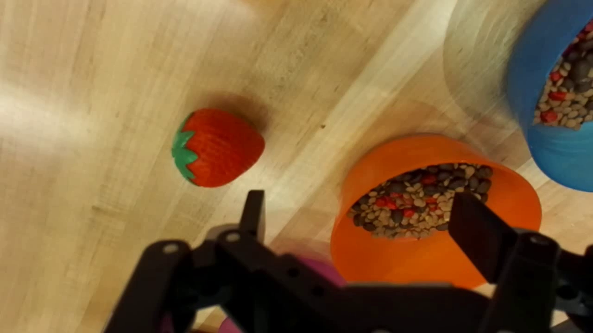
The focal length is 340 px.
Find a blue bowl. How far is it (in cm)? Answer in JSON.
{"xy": [560, 154], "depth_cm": 19.3}
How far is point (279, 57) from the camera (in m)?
0.188
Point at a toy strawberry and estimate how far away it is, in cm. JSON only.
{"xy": [222, 148], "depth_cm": 17.8}
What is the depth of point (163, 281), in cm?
9.0
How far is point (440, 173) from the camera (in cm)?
22.5
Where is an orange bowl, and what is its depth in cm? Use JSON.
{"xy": [394, 259], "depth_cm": 26.0}
